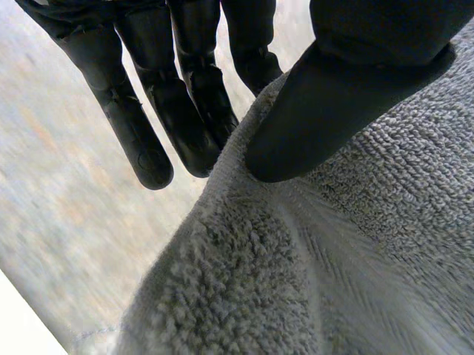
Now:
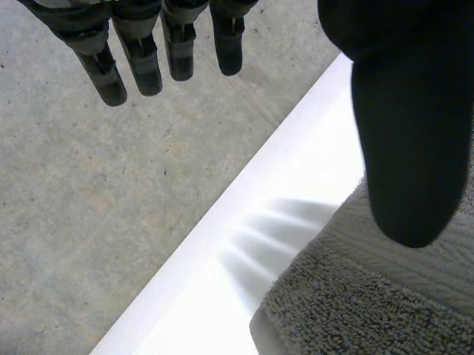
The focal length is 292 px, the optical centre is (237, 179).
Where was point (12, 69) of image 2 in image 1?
[144, 188]
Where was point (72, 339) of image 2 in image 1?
out of view
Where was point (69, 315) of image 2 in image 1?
out of view
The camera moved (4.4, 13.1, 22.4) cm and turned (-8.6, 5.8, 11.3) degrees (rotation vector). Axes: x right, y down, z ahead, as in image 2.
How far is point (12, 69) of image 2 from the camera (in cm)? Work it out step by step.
Match in image 1: (144, 188)
Lens distortion: small
Corrected for the turn = (144, 188) rotated by (8.6, -5.8, -11.3) degrees = (110, 166)
Shift in x = 110 - 12 = 98 px
Pixels from centre = 110 - 237 = -127 px
Depth = (focal length · move right - pixels from centre · move ahead) / shift = (292 · 4.4 - (-127) · 22.4) / 98 = (1284.8 - (-2844.8)) / 98 = 4129.6 / 98 = 42.1 cm
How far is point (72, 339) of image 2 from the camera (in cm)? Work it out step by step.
Match in image 1: out of view, so can't triangulate
Depth ≈ 45.0 cm
